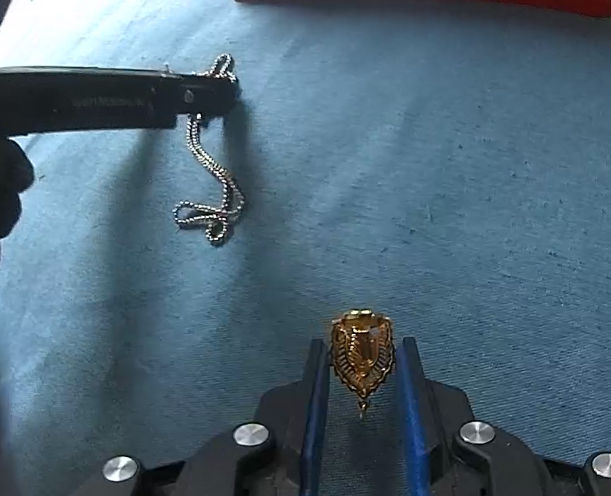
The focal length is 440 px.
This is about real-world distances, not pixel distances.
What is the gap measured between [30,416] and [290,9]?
0.882ft

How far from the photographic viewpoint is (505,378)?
11.7 centimetres

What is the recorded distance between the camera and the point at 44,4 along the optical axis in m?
0.500

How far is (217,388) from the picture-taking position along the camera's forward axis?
0.151m

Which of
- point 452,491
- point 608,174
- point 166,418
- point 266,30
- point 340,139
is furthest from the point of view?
point 266,30

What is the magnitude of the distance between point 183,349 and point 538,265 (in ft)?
0.436

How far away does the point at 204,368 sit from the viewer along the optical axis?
0.156 metres

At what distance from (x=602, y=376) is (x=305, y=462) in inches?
3.67

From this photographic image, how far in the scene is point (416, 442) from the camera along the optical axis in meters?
0.076

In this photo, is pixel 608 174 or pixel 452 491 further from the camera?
pixel 608 174

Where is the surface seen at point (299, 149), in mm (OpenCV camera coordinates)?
(-3, -41, 181)

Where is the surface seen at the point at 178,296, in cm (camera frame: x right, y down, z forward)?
(-5.3, 2.0, 17.4)

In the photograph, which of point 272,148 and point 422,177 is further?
point 272,148

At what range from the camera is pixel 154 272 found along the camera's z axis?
0.603 ft

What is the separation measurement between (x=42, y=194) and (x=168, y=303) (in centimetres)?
15.2

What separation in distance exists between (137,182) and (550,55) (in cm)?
20.9

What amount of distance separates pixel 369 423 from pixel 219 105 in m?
0.157

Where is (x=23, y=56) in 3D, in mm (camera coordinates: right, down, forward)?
(-355, -227, 414)

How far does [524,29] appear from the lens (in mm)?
166

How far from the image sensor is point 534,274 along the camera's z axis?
0.412 feet

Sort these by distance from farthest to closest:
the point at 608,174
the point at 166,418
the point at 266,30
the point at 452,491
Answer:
the point at 266,30
the point at 166,418
the point at 608,174
the point at 452,491

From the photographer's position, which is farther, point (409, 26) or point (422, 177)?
point (409, 26)

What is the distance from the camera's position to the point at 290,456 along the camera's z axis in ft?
0.254
